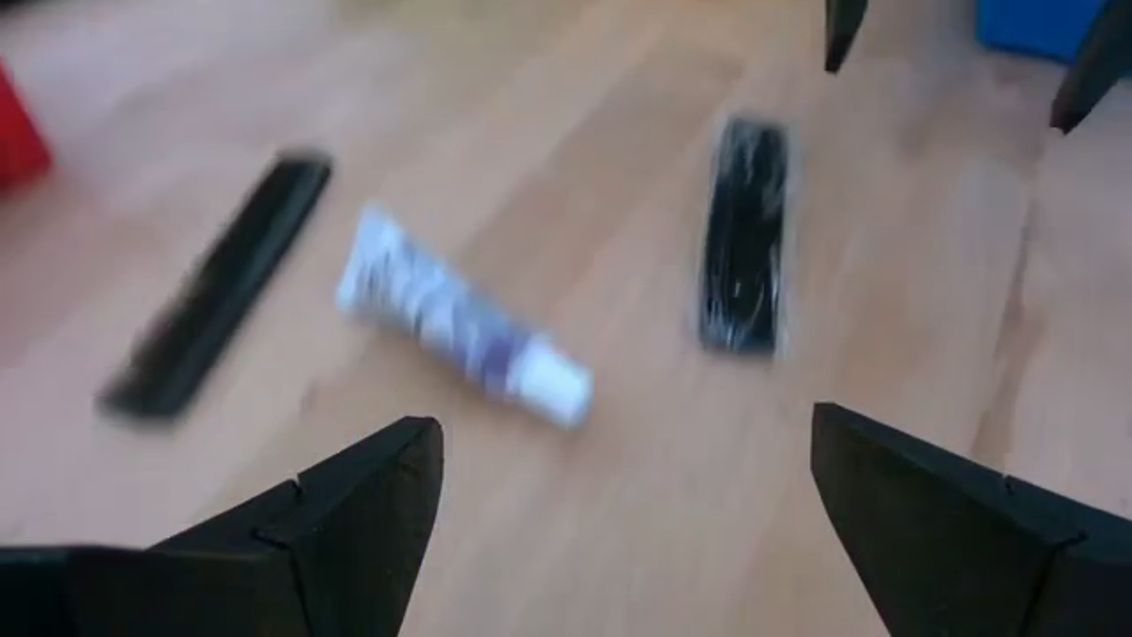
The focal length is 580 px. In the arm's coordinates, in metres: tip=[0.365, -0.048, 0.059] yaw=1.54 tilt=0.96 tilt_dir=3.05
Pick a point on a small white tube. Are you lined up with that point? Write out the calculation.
Small white tube: at (402, 291)
Spot straight below the gripper: (585, 527)
Offset right in the picture ≈ -0.061 m
Offset up in the picture ≈ 0.066 m
Picture right, in the arm's axes = (cos(yaw), sin(yaw)) = (cos(1.54), sin(1.54)) = (0.031, 1.000)
Picture up, in the arm's axes = (-sin(yaw), cos(yaw)) = (-1.000, 0.031)
Move = offset right × picture right + offset up × picture up = -0.061 × (0.031, 1.000) + 0.066 × (-1.000, 0.031) = (-0.068, -0.059) m
Target = tip + move = (0.365, -0.048) + (-0.068, -0.059) = (0.297, -0.107) m
Distance to move = √((-0.068)² + (-0.059)²) = 0.090 m
Lined up (within 0.02 m)? 0.090 ≥ 0.02, so no
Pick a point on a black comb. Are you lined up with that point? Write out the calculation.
Black comb: at (151, 391)
Spot straight below the gripper: (585, 527)
Offset right in the picture ≈ -0.141 m
Offset up in the picture ≈ 0.040 m
Picture right, in the arm's axes = (cos(yaw), sin(yaw)) = (cos(1.54), sin(1.54)) = (0.031, 1.000)
Picture up, in the arm's axes = (-sin(yaw), cos(yaw)) = (-1.000, 0.031)
Move = offset right × picture right + offset up × picture up = -0.141 × (0.031, 1.000) + 0.040 × (-1.000, 0.031) = (-0.044, -0.140) m
Target = tip + move = (0.365, -0.048) + (-0.044, -0.140) = (0.321, -0.188) m
Distance to move = √((-0.044)² + (-0.140)²) = 0.147 m
Lined up (within 0.02 m)? 0.147 ≥ 0.02, so no
